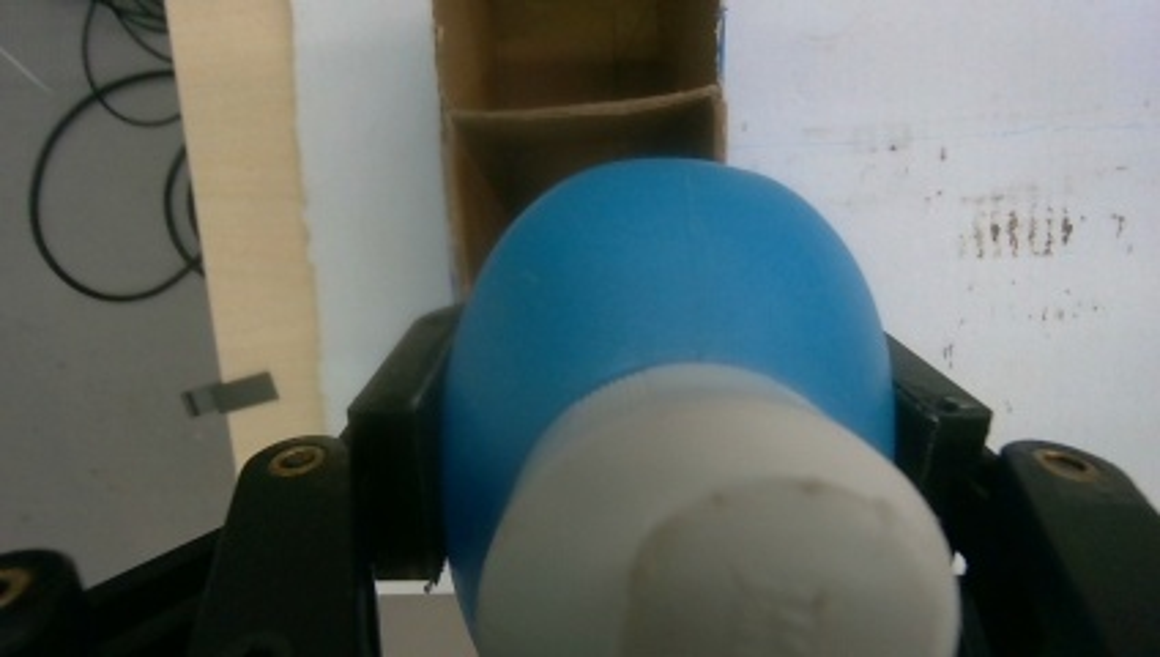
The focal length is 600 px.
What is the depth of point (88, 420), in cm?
111.5
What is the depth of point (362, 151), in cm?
37.5
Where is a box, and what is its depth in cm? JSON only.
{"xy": [578, 78], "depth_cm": 36.1}
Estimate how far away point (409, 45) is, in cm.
36.2
